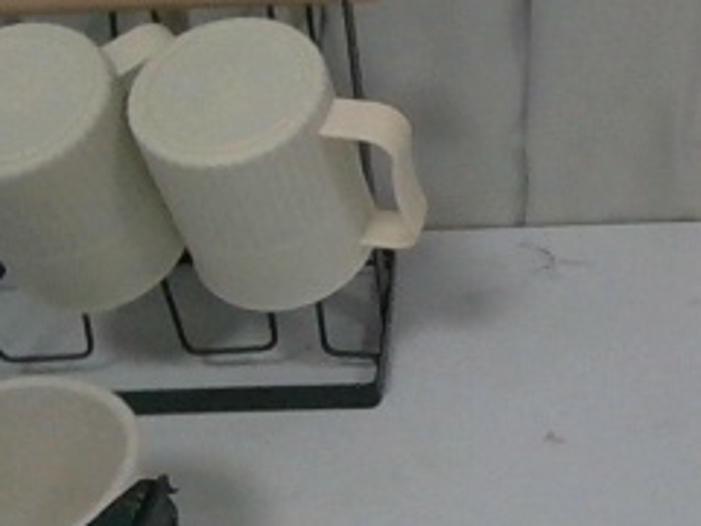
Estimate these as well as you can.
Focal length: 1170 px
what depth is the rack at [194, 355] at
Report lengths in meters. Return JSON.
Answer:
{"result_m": 0.529}
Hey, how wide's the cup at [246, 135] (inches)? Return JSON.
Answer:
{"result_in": 3.5}
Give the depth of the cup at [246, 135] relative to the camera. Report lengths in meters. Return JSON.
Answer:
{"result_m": 0.412}
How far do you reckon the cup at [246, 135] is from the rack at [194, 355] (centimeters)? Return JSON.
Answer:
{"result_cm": 15.7}
